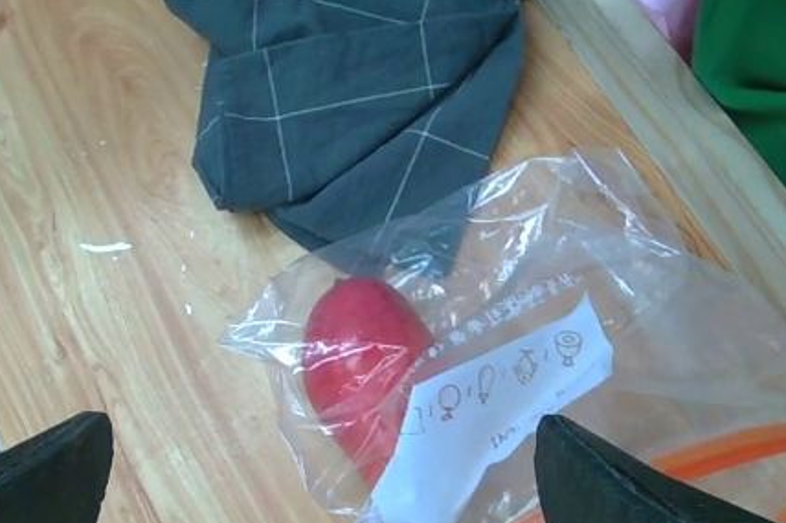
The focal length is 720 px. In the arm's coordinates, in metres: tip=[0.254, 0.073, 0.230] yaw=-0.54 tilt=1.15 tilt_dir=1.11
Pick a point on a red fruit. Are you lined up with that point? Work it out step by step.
Red fruit: pixel (366, 336)
Going straight down, the gripper lands at: (383, 478)
Offset right in the image ≈ -0.016 m
Offset up in the image ≈ 0.069 m
Image right, in the arm's axes = (cos(yaw), sin(yaw)) = (cos(-0.54), sin(-0.54)) = (0.858, -0.514)
Image up, in the arm's axes = (-sin(yaw), cos(yaw)) = (0.514, 0.858)
Move = offset right × image right + offset up × image up = -0.016 × (0.858, -0.514) + 0.069 × (0.514, 0.858) = (0.022, 0.067) m
Goal = tip + move = (0.254, 0.073) + (0.022, 0.067) = (0.276, 0.140) m
Length of the move = √(0.022² + 0.067²) = 0.071 m
Lined up (within 0.02 m)? 0.071 ≥ 0.02, so no
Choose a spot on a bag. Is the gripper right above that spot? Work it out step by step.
Bag: pixel (586, 298)
Going straight down, the gripper lands at: (383, 478)
Offset right in the image ≈ 0.073 m
Offset up in the image ≈ 0.063 m
Image right, in the arm's axes = (cos(yaw), sin(yaw)) = (cos(-0.54), sin(-0.54)) = (0.858, -0.514)
Image up, in the arm's axes = (-sin(yaw), cos(yaw)) = (0.514, 0.858)
Move = offset right × image right + offset up × image up = 0.073 × (0.858, -0.514) + 0.063 × (0.514, 0.858) = (0.095, 0.017) m
Goal = tip + move = (0.254, 0.073) + (0.095, 0.017) = (0.349, 0.090) m
Length of the move = √(0.095² + 0.017²) = 0.097 m
Lined up (within 0.02 m)? 0.097 ≥ 0.02, so no
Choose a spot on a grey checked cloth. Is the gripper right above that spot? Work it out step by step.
Grey checked cloth: pixel (362, 24)
Going straight down, the gripper lands at: (383, 478)
Offset right in the image ≈ -0.021 m
Offset up in the image ≈ 0.263 m
Image right, in the arm's axes = (cos(yaw), sin(yaw)) = (cos(-0.54), sin(-0.54)) = (0.858, -0.514)
Image up, in the arm's axes = (-sin(yaw), cos(yaw)) = (0.514, 0.858)
Move = offset right × image right + offset up × image up = -0.021 × (0.858, -0.514) + 0.263 × (0.514, 0.858) = (0.117, 0.236) m
Goal = tip + move = (0.254, 0.073) + (0.117, 0.236) = (0.371, 0.309) m
Length of the move = √(0.117² + 0.236²) = 0.263 m
Lined up (within 0.02 m)? 0.263 ≥ 0.02, so no
